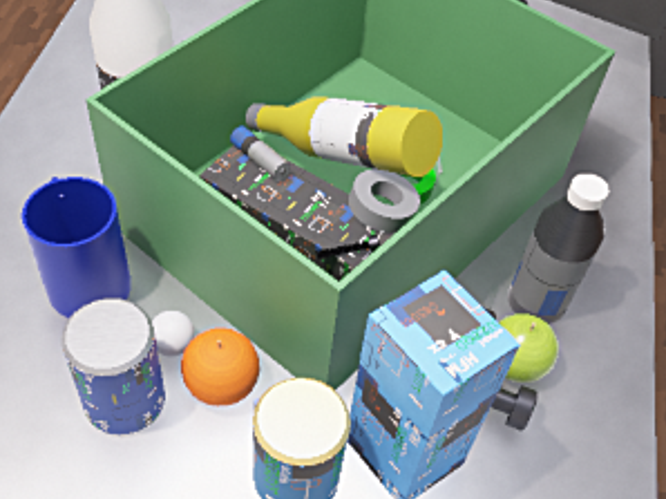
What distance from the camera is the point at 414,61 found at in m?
1.008

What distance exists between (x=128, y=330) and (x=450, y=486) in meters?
0.304

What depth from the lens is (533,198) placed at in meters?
0.914

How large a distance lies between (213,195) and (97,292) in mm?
171

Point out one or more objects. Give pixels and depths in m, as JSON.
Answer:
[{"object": "mug", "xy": [86, 260], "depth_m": 0.725}, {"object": "bottle", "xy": [559, 251], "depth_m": 0.748}, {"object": "can", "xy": [298, 446], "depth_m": 0.606}]

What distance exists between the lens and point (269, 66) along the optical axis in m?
0.924

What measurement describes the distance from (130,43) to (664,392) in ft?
3.848

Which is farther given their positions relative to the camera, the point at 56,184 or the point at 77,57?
the point at 77,57

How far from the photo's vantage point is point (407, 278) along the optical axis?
737 mm

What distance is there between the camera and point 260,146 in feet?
2.676

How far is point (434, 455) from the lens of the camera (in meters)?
0.641

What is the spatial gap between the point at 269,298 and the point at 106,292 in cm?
16.9

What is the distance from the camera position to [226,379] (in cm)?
70.0

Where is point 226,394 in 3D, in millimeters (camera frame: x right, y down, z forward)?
(-91, 124, 705)

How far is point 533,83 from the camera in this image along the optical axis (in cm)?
91.1

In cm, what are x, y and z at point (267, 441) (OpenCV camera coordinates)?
(-4.8, 14.2, 60.6)
